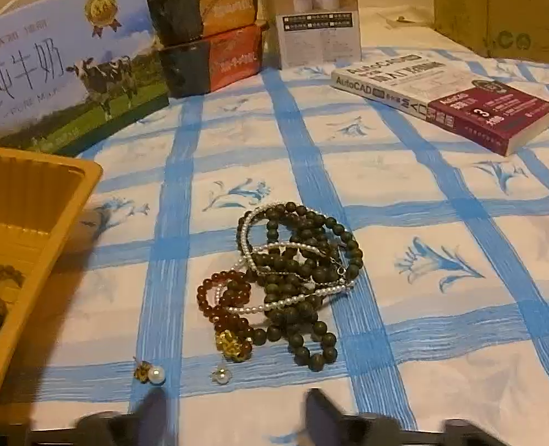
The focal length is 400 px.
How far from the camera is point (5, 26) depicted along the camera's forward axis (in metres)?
0.330

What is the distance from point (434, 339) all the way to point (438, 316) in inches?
0.69

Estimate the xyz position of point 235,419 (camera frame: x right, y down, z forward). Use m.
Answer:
(-0.018, 0.093, 0.179)

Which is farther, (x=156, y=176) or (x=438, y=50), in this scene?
(x=438, y=50)

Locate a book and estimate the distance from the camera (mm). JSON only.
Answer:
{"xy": [445, 100], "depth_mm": 436}

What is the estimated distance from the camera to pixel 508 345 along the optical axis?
0.645 feet

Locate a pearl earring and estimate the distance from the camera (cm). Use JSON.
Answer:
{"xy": [151, 373], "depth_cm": 19.8}

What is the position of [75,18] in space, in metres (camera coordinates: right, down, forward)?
(-0.219, -0.249, 0.395)

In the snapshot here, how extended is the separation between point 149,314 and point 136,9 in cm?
41.4

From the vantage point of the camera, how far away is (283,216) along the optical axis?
0.971 ft

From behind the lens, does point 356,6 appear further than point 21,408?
Yes

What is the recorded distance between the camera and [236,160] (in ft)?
1.258

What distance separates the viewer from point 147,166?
1.304 ft

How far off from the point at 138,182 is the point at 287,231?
16.6cm

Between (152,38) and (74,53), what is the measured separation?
117 mm

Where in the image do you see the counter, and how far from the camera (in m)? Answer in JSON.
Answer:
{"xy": [456, 303], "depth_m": 0.225}

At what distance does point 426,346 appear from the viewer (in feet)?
0.665

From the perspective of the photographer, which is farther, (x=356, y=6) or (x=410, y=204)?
(x=356, y=6)

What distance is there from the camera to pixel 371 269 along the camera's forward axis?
10.02 inches

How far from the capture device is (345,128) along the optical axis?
0.427 m
